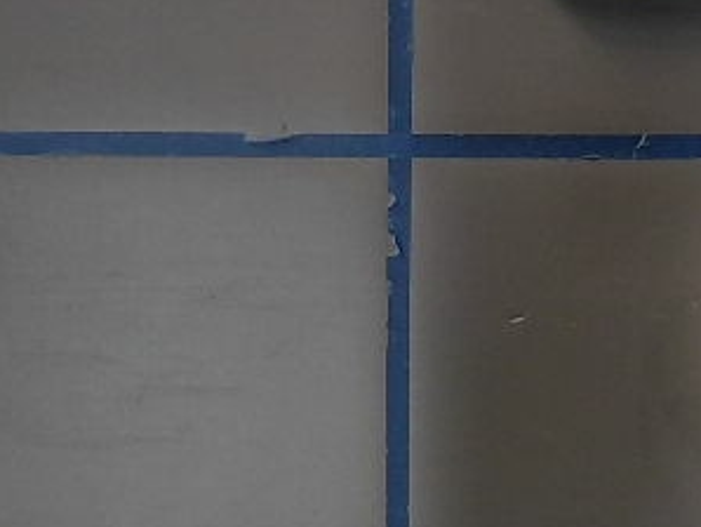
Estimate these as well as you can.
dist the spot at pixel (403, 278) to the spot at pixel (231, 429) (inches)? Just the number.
3.9
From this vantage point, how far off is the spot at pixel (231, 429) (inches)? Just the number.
18.8
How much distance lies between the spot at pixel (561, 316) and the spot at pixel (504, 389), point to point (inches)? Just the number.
1.6
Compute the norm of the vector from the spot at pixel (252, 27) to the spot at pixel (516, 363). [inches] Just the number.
7.0
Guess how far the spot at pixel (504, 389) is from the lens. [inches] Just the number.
18.4
